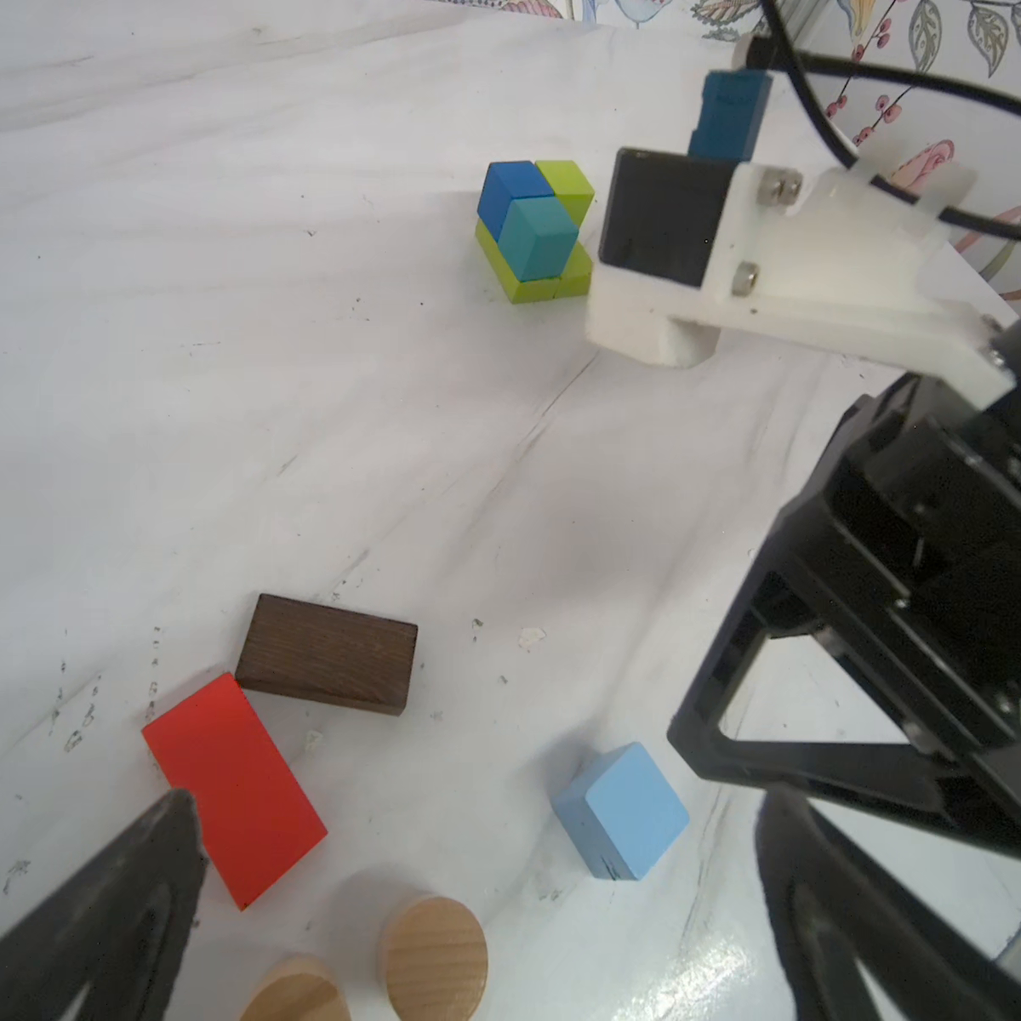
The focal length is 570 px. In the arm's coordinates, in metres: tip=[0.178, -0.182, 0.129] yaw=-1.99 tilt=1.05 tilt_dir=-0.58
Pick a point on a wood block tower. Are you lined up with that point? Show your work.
Wood block tower: at (534, 229)
Going straight down, the gripper lands at: (378, 857)
Gap right in the picture ~ 0.056 m
Gap up in the picture ~ 0.275 m
Picture right, in the arm's axes = (cos(yaw), sin(yaw)) = (cos(-1.99), sin(-1.99)) = (-0.407, -0.913)
Picture up, in the arm's axes = (-sin(yaw), cos(yaw)) = (0.913, -0.407)
Move = gap right * picture right + gap up * picture up = 0.056 * (-0.407, -0.913) + 0.275 * (0.913, -0.407) = (0.228, -0.163) m
Target = tip + move = (0.178, -0.182) + (0.228, -0.163) = (0.406, -0.345) m
Distance to move = sqrt(0.228**2 + (-0.163)**2) = 0.280 m
Lined up (within 0.02 m)? 0.280 >= 0.02, so no
